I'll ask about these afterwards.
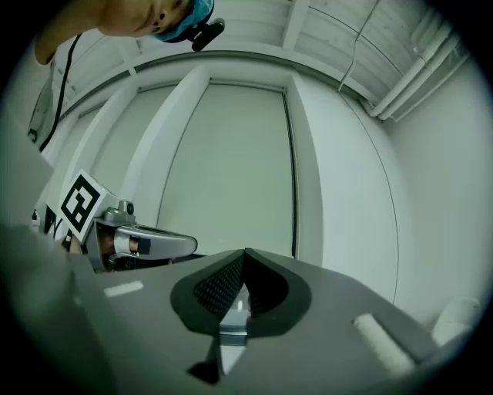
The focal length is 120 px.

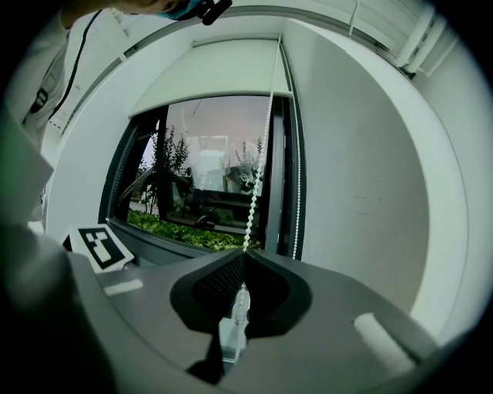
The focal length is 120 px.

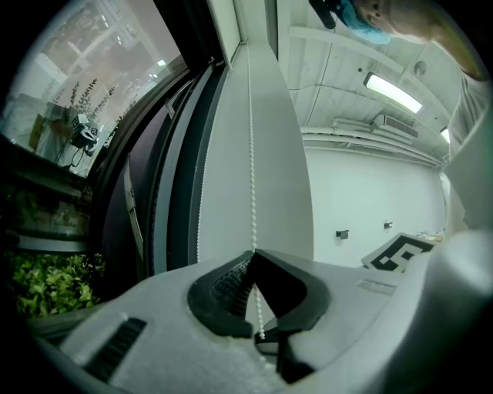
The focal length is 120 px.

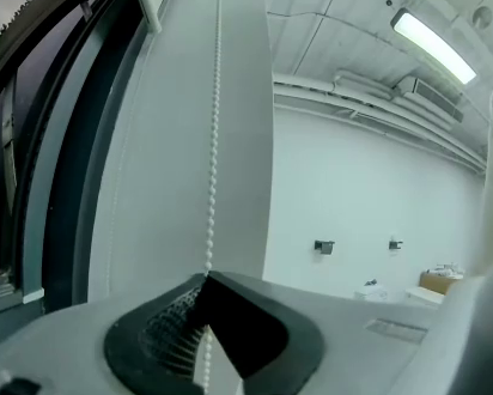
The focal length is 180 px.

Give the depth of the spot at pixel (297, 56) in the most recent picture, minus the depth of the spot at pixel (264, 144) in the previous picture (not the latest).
127.3 centimetres
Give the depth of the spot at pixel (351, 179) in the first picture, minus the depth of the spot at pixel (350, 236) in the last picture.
-141.7 centimetres
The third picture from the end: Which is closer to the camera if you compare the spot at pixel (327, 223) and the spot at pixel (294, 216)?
The spot at pixel (327, 223)
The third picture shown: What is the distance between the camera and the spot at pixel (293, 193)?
About 21.4 centimetres
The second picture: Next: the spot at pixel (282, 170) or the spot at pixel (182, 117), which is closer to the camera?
The spot at pixel (282, 170)
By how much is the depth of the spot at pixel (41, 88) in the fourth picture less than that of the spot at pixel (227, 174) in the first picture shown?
50.9 centimetres
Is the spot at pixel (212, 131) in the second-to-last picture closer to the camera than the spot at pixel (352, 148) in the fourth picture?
Yes
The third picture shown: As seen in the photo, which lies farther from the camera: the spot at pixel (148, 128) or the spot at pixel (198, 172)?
The spot at pixel (148, 128)
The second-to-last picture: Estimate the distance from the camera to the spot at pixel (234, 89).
About 31.5 centimetres
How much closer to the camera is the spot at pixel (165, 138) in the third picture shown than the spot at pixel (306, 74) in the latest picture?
154.2 centimetres
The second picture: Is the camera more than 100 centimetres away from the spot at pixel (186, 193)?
No
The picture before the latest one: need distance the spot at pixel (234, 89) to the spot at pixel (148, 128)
About 31.4 centimetres
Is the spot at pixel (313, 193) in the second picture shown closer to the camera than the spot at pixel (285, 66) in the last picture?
Yes
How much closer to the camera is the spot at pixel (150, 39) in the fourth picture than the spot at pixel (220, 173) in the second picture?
37.0 centimetres
